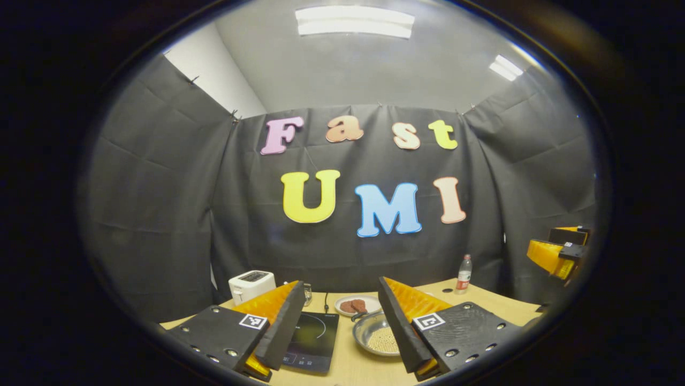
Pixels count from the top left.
For the spot at pixel (327, 137) versus the short dark handle located at (359, 315), closer to the camera is the short dark handle located at (359, 315).
Between the bottle located at (464, 274) and the spot at pixel (474, 259), the more distant from the lens is the spot at pixel (474, 259).
Going straight from the spot at pixel (354, 170) to the white toaster located at (251, 284) covers 34.6 inches.
The white toaster located at (251, 284) appears at a camera distance of 20.6 inches.
The distance between the lens and the spot at pixel (440, 193) is 37.7 inches.
The camera depth at the spot at pixel (354, 170) is 40.5 inches.
